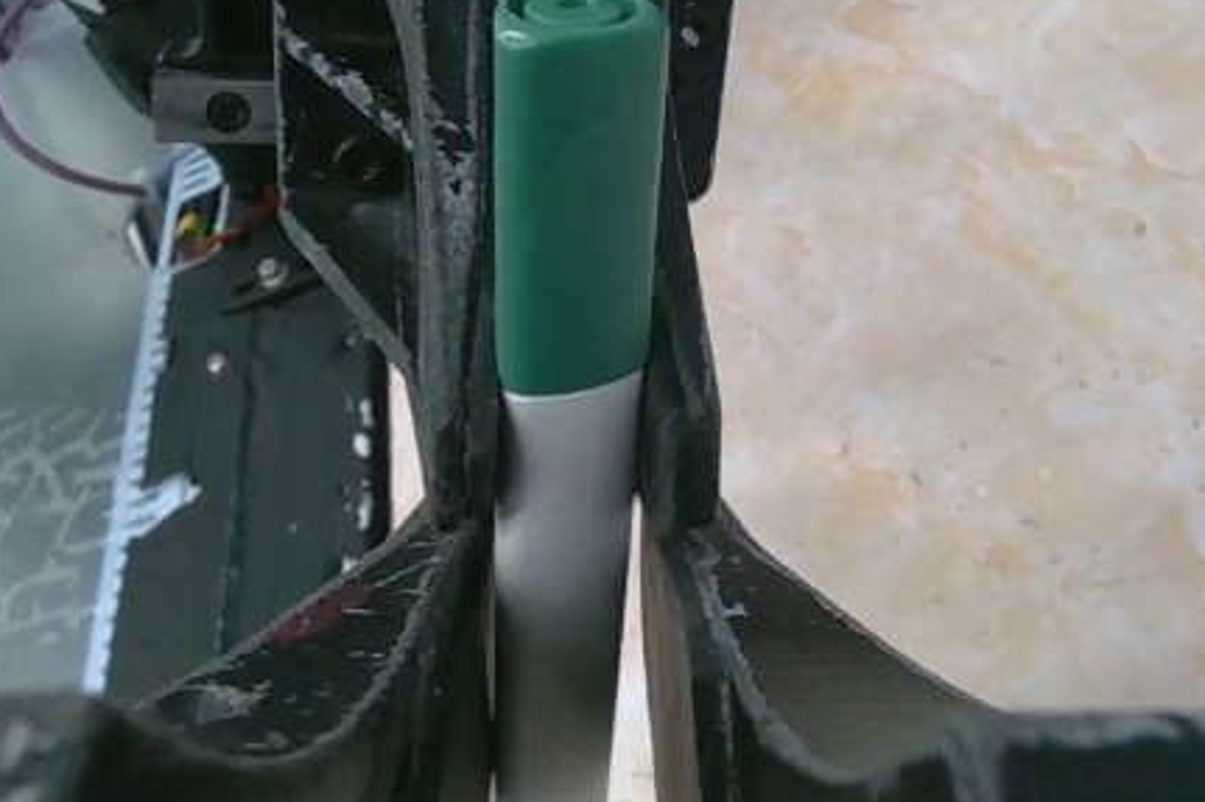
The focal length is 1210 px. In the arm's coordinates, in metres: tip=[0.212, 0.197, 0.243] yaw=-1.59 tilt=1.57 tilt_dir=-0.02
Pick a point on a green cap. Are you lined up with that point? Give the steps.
Green cap: at (580, 32)
Where the gripper would land if it went straight down: (577, 471)
Error right in the image ≈ 0.027 m
Error up in the image ≈ -0.008 m, ignoring height (the point only appears above the landing spot because of the viewpoint)
Image right, in the arm's axes = (cos(yaw), sin(yaw)) = (cos(-1.59), sin(-1.59)) = (-0.019, -1.000)
Image up, in the arm's axes = (-sin(yaw), cos(yaw)) = (1.000, -0.019)
Move = error right × image right + error up × image up = 0.027 × (-0.019, -1.000) + (-0.008) × (1.000, -0.019) = (-0.009, -0.027) m
Goal = tip + move = (0.212, 0.197) + (-0.009, -0.027) = (0.203, 0.170) m
Distance to move = √((-0.009)² + (-0.027)²) = 0.028 m
Lined up (within 0.02 m)? 0.028 ≥ 0.02, so no
